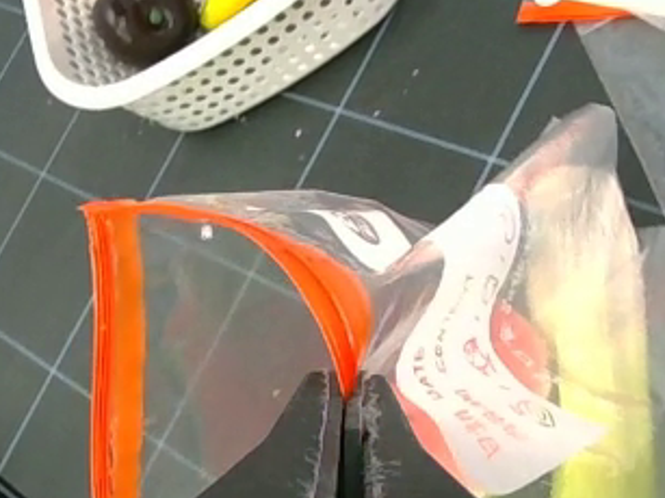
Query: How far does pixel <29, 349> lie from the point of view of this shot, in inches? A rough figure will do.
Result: 22
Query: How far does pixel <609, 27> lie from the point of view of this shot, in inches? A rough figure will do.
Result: 17
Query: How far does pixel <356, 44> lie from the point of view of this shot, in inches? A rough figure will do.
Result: 20
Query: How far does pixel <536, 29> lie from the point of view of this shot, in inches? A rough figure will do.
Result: 18
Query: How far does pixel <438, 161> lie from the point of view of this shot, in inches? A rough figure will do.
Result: 18
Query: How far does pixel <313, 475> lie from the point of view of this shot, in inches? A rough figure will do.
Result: 4
